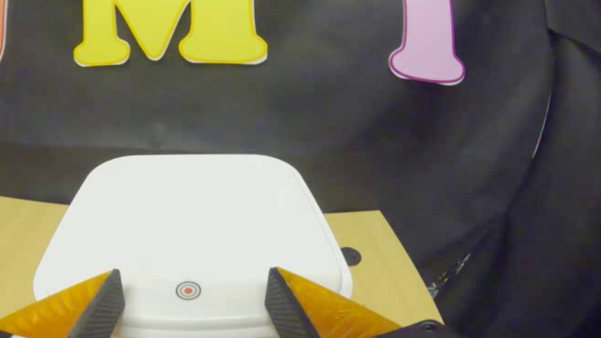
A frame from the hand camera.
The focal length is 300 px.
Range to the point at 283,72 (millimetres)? 464 mm
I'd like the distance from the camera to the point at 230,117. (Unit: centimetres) 49.6 cm
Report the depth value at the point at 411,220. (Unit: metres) 0.719 m
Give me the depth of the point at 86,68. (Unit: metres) 0.383 m
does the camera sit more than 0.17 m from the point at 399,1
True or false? True
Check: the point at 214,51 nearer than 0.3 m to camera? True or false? False
